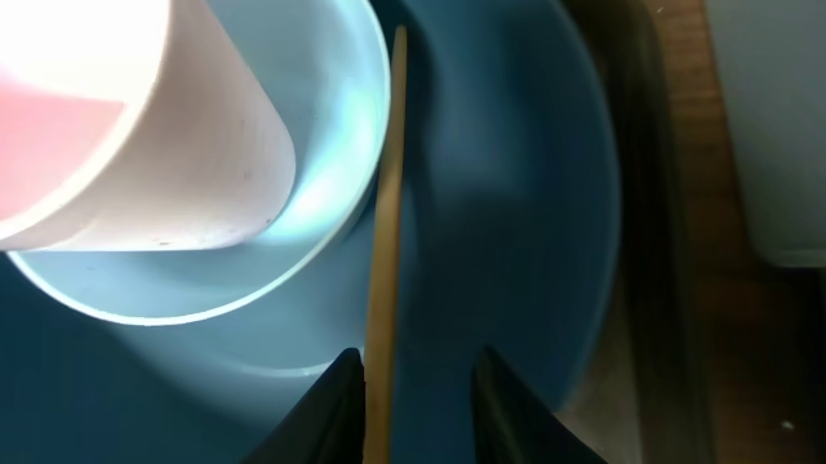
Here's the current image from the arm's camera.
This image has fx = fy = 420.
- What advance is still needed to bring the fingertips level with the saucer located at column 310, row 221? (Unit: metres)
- 0.063 m.
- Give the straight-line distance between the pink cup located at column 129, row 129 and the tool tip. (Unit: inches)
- 2.9 in.
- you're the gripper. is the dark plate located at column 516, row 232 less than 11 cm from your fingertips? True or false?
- True.
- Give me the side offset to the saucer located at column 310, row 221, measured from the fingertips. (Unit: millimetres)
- 35 mm left.
